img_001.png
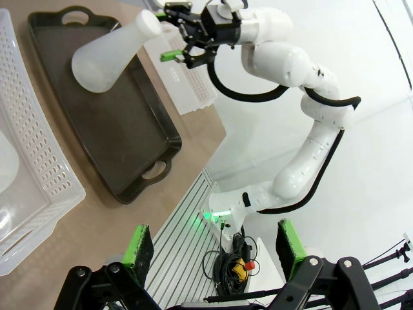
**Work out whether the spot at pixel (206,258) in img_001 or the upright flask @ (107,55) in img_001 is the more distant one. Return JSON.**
{"value": "spot at pixel (206,258) in img_001"}

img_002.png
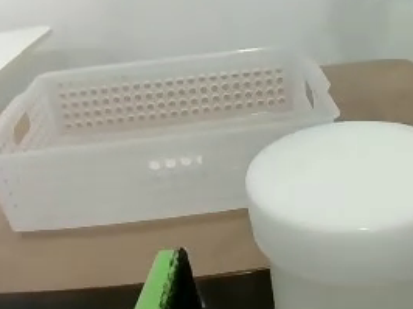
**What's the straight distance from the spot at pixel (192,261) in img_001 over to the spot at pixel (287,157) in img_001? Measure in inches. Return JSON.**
{"value_in": 47.3}

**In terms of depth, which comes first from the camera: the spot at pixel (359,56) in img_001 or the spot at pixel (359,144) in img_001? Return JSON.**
{"value": "spot at pixel (359,56) in img_001"}

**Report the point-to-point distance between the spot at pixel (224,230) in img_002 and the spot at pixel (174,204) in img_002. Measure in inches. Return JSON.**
{"value_in": 1.8}

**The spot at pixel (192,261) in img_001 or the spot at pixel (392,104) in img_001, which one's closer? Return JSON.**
{"value": "spot at pixel (192,261) in img_001"}

